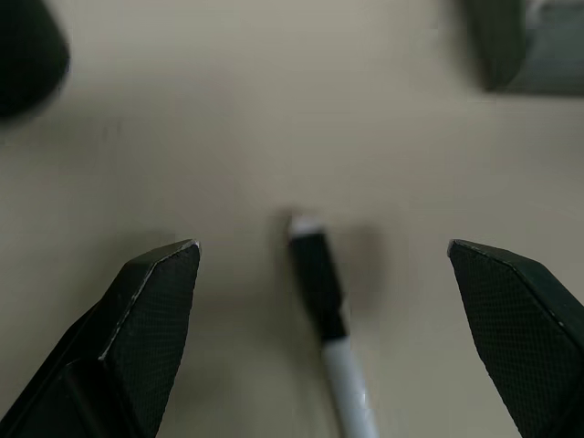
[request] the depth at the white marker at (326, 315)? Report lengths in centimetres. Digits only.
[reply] 11.3
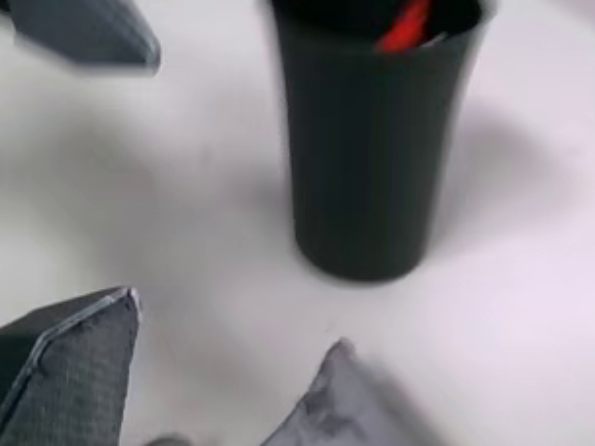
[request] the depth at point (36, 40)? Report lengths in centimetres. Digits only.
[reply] 20.9
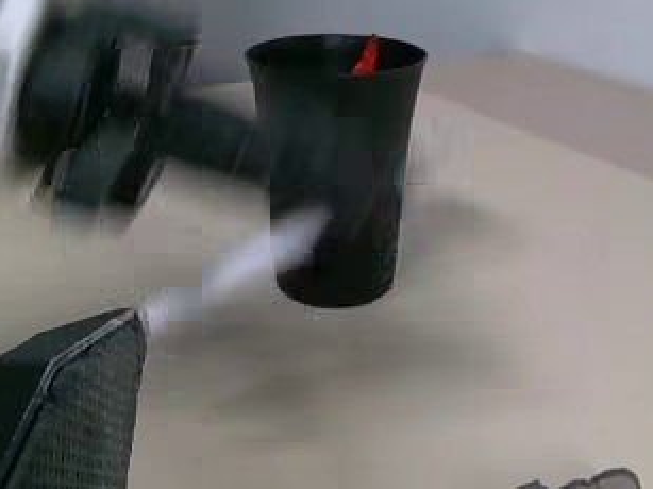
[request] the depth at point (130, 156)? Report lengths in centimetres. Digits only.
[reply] 25.8
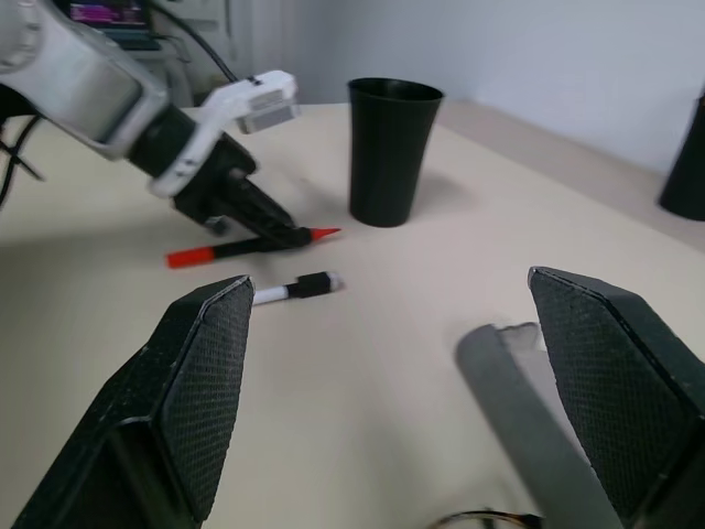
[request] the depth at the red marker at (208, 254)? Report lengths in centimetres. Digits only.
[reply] 32.8
